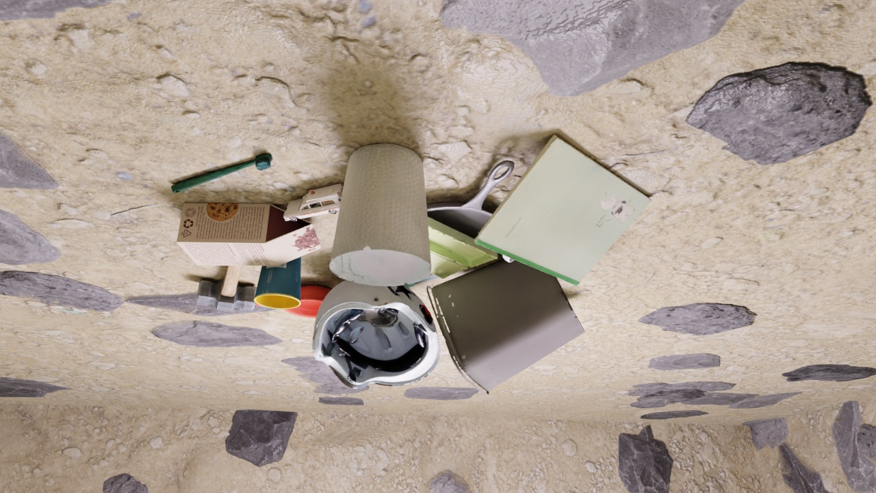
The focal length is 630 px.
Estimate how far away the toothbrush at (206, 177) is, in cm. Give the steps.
Opposite edges: (172, 191), (272, 158)
Actual size across the view ≈ 15.0 cm
Apparent size = √((272 - 172)² + (191 - 158)²) = 105 px
Depth = focal length × actual size / apparent size = 630 × 15.0 / 105 = 90.0 cm
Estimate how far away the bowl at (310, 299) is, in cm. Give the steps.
Opposite edges: (317, 284), (299, 316)
Actual size across the view ≈ 7.8 cm
Apparent size = √((317 - 299)² + (316 - 284)²) = 37 px
Depth = focal length × actual size / apparent size = 630 × 7.8 / 37 = 132.8 cm
